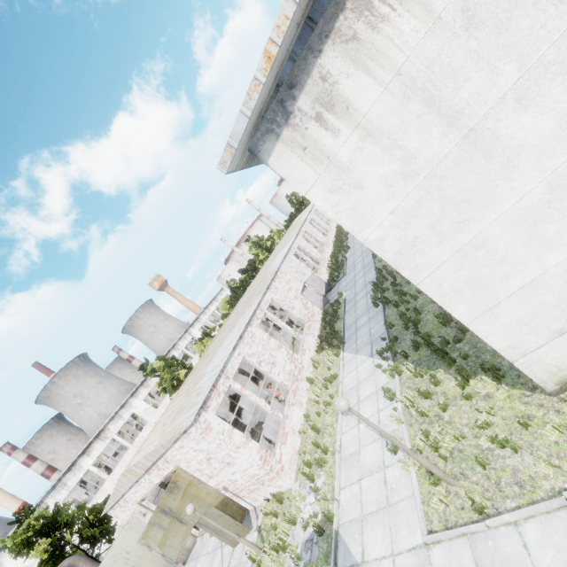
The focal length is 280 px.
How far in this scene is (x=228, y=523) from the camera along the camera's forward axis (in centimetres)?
1188

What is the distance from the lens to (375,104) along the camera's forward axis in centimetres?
434

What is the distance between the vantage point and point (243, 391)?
1341 cm

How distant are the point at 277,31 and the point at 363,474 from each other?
11.0 metres

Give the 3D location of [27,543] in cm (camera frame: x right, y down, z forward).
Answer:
(-1593, 1615, 1761)

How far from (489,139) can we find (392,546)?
8.89 meters

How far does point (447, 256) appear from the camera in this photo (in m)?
5.13

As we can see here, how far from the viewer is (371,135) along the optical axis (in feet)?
14.9

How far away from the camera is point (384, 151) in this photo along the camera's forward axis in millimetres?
4594

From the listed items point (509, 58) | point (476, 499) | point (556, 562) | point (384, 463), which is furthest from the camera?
point (384, 463)

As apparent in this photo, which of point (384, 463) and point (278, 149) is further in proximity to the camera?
point (384, 463)

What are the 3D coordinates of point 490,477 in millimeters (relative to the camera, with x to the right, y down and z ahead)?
(4404, 4121, 6035)

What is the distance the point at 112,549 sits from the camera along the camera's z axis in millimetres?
14227

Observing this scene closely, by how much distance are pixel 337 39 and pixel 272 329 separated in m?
20.2

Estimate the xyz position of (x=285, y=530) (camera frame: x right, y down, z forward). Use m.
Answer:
(0.08, 8.78, 10.09)

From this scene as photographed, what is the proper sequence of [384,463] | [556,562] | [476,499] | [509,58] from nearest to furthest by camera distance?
[509,58]
[556,562]
[476,499]
[384,463]

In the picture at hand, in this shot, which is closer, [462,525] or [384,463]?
[462,525]

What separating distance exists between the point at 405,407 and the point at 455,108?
322 inches

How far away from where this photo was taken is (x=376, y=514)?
770 cm

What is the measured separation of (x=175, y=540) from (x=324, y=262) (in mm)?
25354

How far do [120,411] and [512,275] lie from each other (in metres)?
48.3

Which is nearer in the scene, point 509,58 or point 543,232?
point 509,58

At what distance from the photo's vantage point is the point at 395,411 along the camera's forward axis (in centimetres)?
945
